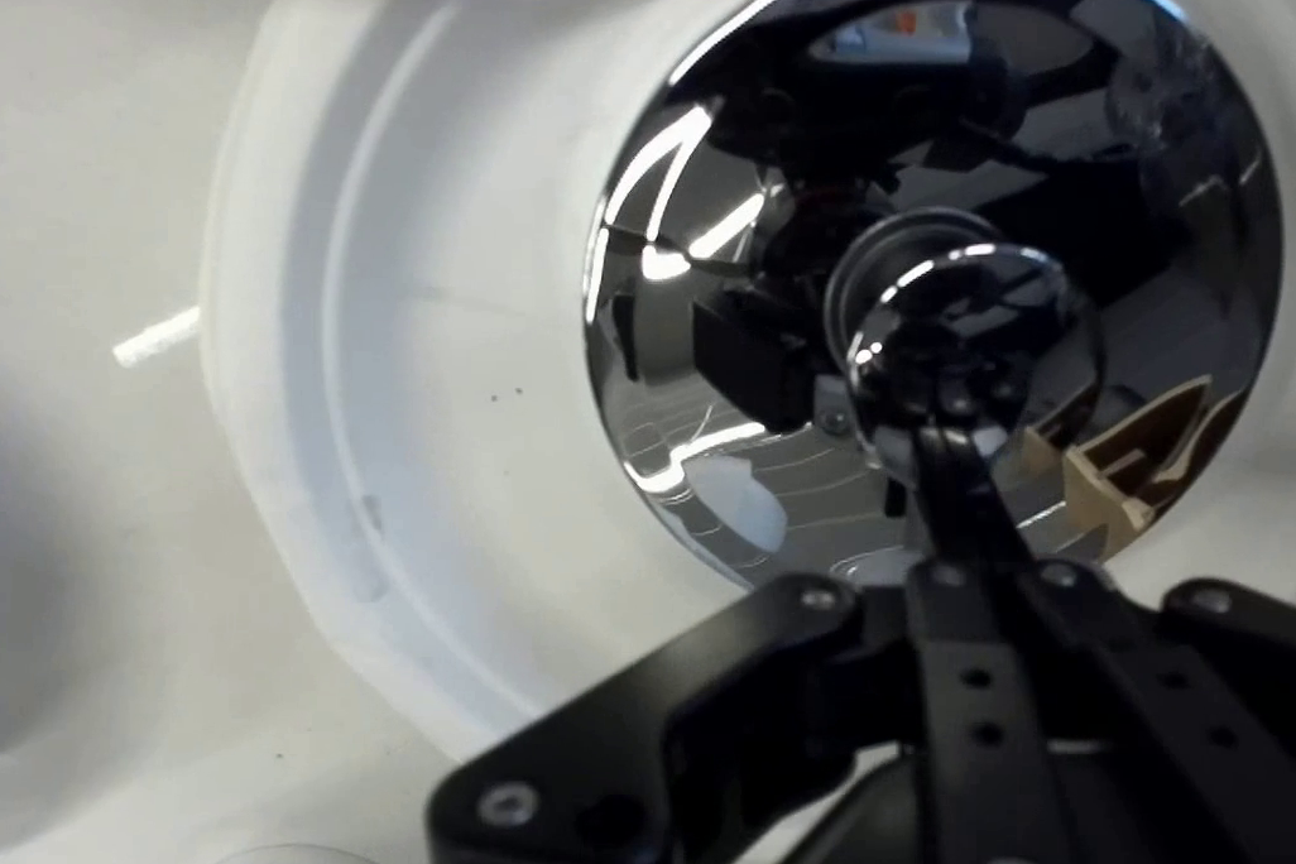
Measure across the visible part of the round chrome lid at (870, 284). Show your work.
True size ≈ 12.9 cm
Edge pixels: (586, 284), (1278, 284)
Size in pixels = 1278 - 586 = 692 px
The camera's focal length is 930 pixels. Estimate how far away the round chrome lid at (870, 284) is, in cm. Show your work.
Distance from the camera = focal length · true size / size in pixels = 930 · 12.9 / 692 = 17.3 cm
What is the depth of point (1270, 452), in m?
0.189
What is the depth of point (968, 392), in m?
0.167
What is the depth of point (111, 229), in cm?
16.5
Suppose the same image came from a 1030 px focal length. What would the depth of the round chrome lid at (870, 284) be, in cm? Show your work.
Distance from the camera = focal length · true size / size in pixels = 1030 · 12.9 / 692 = 19.2 cm
